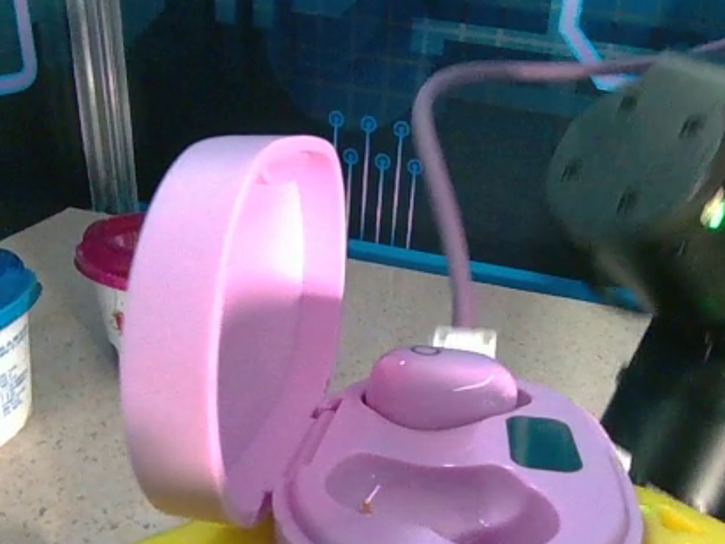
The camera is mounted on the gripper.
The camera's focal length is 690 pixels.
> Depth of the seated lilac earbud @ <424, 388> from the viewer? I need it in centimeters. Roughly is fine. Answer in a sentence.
The range from the camera to the seated lilac earbud @ <424, 388> is 9 cm.
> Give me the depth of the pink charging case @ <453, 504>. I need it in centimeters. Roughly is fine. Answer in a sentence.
In camera coordinates, the pink charging case @ <453, 504> has a depth of 7 cm.
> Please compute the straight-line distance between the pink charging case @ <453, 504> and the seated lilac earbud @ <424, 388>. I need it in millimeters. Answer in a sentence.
The actual distance between the pink charging case @ <453, 504> and the seated lilac earbud @ <424, 388> is close to 17 mm.
